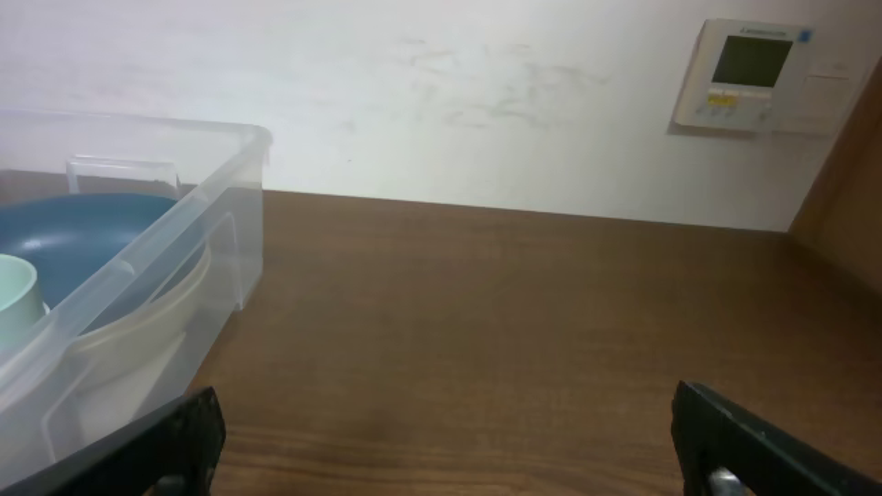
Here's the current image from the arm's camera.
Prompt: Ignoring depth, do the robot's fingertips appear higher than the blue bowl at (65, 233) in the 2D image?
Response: No

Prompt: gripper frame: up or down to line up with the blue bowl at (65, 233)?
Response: Down

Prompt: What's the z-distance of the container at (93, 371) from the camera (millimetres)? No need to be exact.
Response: 185 mm

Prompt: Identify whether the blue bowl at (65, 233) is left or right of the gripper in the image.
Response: Left

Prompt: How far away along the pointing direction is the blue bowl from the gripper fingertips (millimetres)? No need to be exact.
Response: 272 mm

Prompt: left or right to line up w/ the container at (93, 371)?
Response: Left

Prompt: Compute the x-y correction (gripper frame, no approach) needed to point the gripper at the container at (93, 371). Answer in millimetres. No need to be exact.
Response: Left: 144 mm, then down: 53 mm

